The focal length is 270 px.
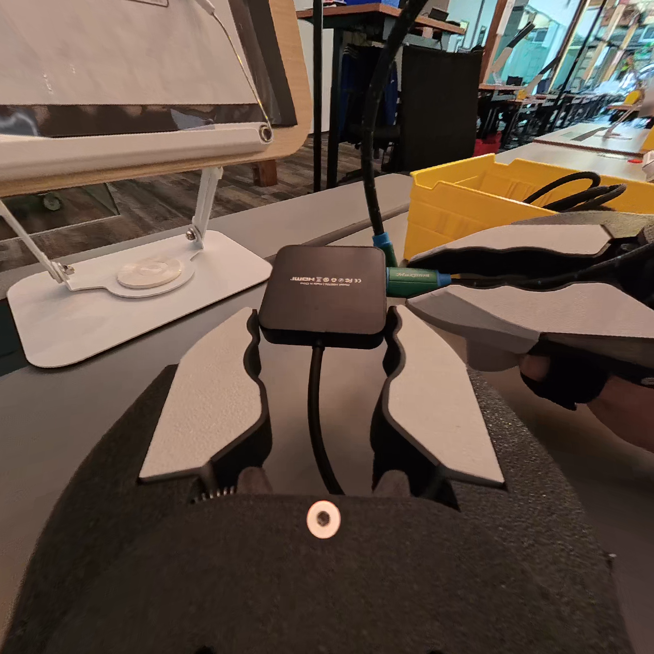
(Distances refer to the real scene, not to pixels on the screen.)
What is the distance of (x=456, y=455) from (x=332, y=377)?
0.155 metres

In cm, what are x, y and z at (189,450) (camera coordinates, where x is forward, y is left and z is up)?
(6.4, 3.2, -2.9)

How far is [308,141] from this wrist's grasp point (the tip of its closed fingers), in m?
5.639

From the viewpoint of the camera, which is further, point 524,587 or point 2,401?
point 2,401

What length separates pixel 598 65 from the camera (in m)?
4.364

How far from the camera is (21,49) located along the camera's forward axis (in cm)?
13.7

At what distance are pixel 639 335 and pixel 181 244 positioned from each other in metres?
0.407

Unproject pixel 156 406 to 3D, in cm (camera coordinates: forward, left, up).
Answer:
(7.5, 4.6, -2.2)

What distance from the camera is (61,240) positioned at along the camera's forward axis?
1.839 m

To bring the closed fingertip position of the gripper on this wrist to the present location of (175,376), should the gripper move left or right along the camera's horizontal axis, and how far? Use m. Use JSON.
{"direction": "left", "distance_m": 0.045}

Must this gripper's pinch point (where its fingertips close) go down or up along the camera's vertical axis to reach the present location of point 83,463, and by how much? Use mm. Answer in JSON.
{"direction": "down", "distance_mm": 39}

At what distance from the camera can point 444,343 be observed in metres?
0.101

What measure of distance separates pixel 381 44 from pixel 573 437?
3.383m

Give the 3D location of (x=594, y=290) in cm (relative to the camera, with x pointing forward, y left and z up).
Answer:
(11.4, -11.2, 1.5)

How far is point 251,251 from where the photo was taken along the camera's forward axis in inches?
14.26

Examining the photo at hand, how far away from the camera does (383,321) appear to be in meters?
0.123

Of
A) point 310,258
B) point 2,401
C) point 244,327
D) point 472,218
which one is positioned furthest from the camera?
point 472,218

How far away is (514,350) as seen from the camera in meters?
0.119

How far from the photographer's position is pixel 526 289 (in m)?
0.120

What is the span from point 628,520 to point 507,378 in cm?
9.9

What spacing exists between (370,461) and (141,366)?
7.33 inches

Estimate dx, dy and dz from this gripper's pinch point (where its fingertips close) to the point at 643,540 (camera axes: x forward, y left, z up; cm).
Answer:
(0.3, -17.1, -12.3)

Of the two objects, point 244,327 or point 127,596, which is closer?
point 127,596

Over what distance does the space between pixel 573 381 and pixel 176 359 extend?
0.251 metres

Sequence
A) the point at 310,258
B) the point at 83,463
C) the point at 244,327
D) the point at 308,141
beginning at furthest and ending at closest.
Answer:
1. the point at 308,141
2. the point at 310,258
3. the point at 244,327
4. the point at 83,463

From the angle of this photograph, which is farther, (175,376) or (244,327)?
(244,327)

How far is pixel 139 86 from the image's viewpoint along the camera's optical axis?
0.169 m
